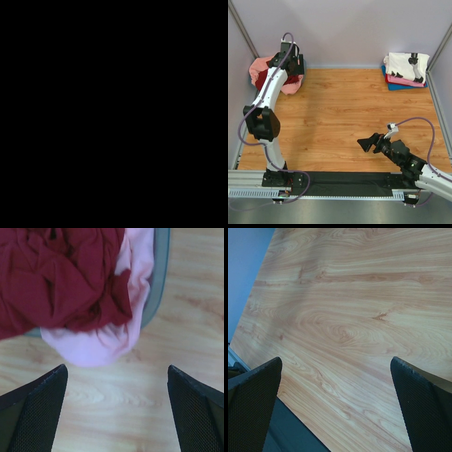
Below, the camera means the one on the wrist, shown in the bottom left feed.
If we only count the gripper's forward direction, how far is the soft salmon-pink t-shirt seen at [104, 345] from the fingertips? 9.8 cm or so.
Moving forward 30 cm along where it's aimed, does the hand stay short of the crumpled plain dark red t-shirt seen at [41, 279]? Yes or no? No
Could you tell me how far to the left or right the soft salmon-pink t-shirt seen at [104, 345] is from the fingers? About 1.8 cm to the left, I think.
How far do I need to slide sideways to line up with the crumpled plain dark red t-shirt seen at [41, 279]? 10.1 cm to the left, more or less.
